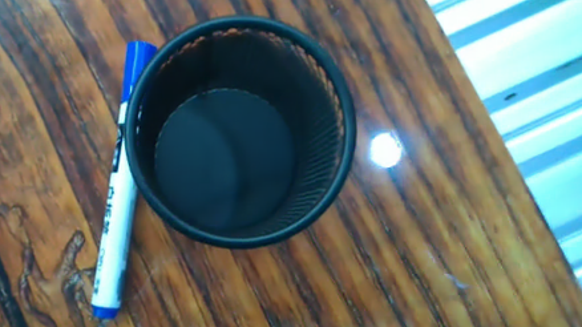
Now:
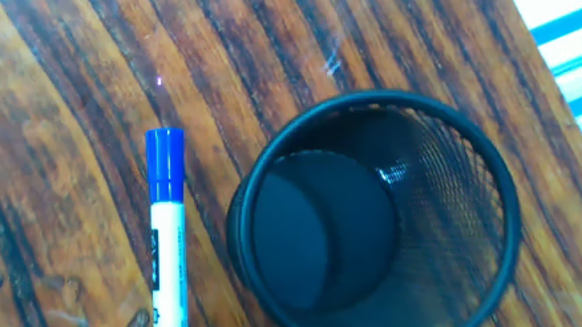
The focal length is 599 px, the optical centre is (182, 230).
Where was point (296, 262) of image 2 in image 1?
[211, 184]
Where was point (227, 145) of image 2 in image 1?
hidden
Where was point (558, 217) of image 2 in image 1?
[441, 136]
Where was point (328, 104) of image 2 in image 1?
[195, 28]
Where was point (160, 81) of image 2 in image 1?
[86, 28]
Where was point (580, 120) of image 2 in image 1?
[460, 49]
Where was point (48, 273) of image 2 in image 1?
out of view
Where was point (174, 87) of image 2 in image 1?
[99, 32]
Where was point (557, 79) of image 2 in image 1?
[437, 14]
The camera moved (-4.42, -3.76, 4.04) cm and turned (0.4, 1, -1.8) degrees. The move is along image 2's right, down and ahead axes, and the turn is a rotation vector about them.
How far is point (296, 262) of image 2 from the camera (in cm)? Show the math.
Same point in image 1: (211, 184)
Lens distortion: small
Without the rotation = (211, 184) rotated by (-0.4, -1, 1.8) degrees = (202, 189)
Shift in x = 202 - 296 = -94 px
Pixels from centre = 202 - 182 = 20 px
Depth = (focal length * move right - pixels from centre * move ahead) / shift = (599 * (-4.42) - 20 * 4.04) / (-94) = (-2647.58 - 80.8) / (-94) = -2728.38 / (-94) = 29.0 cm
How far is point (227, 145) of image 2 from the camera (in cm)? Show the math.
Same point in image 1: hidden, so can't triangulate
Depth by eye ≈ 28.9 cm
